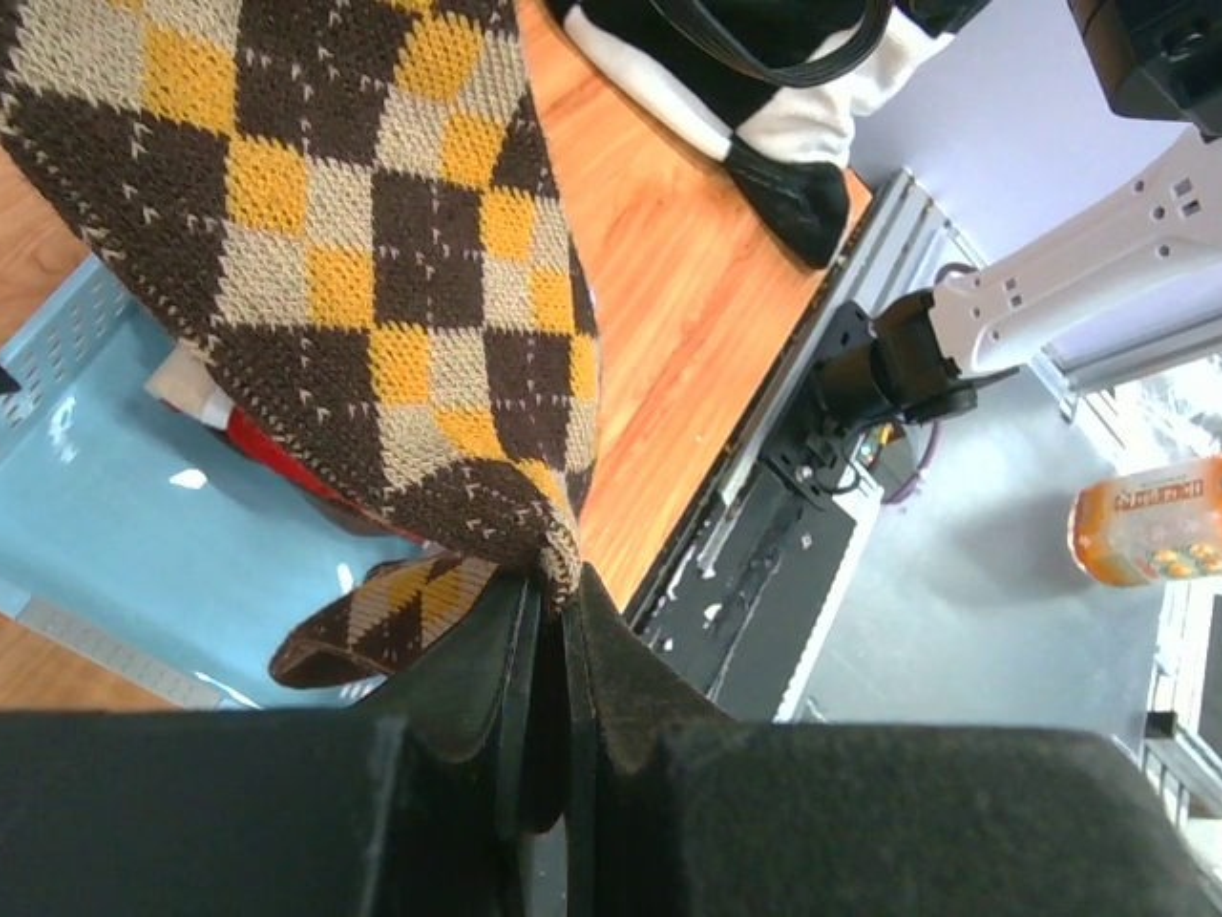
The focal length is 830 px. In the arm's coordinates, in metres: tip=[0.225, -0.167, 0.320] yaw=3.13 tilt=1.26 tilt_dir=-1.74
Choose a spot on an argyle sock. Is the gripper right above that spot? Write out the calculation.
Argyle sock: pixel (356, 249)
Where the gripper would land: (264, 688)
Offset right in the picture ≈ -0.047 m (measured in the arm's xy plane; from this camera angle, the point appears right of the landing spot)
Offset up in the picture ≈ 0.028 m
Picture right, in the arm's axes = (cos(yaw), sin(yaw)) = (cos(3.13), sin(3.13)) = (-1.000, 0.012)
Picture up, in the arm's axes = (-sin(yaw), cos(yaw)) = (-0.012, -1.000)
Move = offset right × picture right + offset up × picture up = -0.047 × (-1.000, 0.012) + 0.028 × (-0.012, -1.000) = (0.047, -0.029) m
New position = tip + move = (0.225, -0.167) + (0.047, -0.029) = (0.272, -0.196) m
Distance to move = √(0.047² + (-0.029)²) = 0.055 m
Lined up (within 0.02 m)? 0.055 ≥ 0.02, so no
